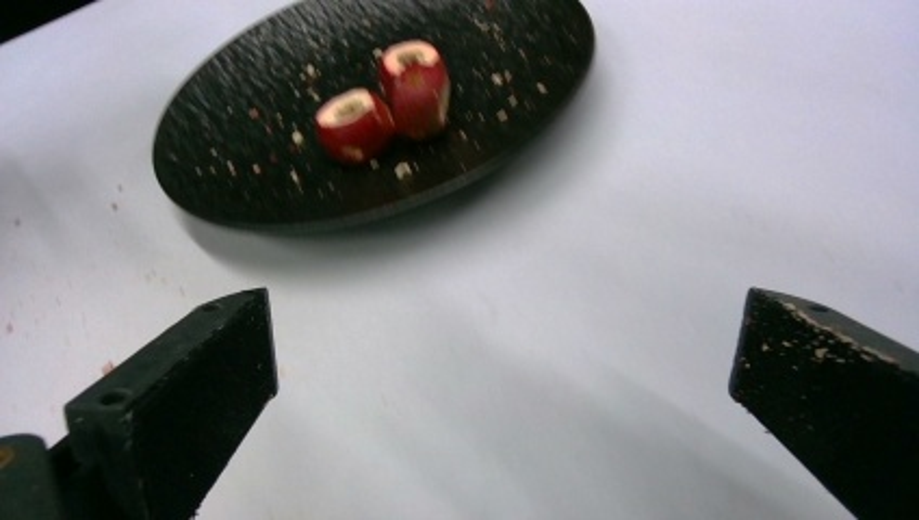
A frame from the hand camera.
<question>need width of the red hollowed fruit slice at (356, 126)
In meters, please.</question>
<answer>0.03 meters</answer>
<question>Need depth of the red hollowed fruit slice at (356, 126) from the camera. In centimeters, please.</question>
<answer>18 centimeters</answer>
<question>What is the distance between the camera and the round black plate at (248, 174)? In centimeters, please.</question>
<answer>20 centimeters</answer>
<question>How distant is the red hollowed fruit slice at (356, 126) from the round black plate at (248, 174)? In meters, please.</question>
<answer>0.05 meters</answer>
